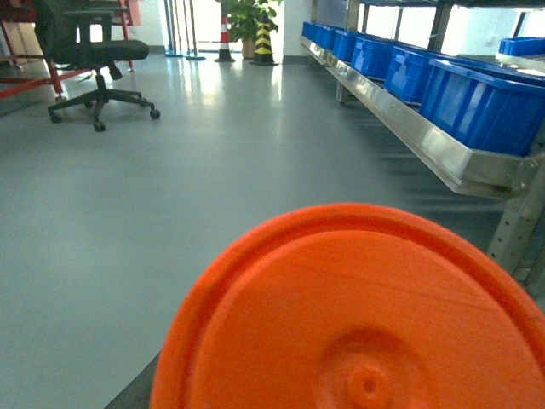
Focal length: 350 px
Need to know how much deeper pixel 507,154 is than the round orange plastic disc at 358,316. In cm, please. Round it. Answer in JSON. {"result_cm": 72}
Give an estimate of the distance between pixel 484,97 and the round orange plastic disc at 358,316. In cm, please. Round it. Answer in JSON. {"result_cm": 89}
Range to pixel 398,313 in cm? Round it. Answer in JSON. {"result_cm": 7}
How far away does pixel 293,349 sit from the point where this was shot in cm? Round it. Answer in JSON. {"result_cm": 7}
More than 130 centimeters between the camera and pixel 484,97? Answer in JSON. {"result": false}
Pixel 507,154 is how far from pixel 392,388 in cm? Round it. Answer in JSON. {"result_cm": 90}
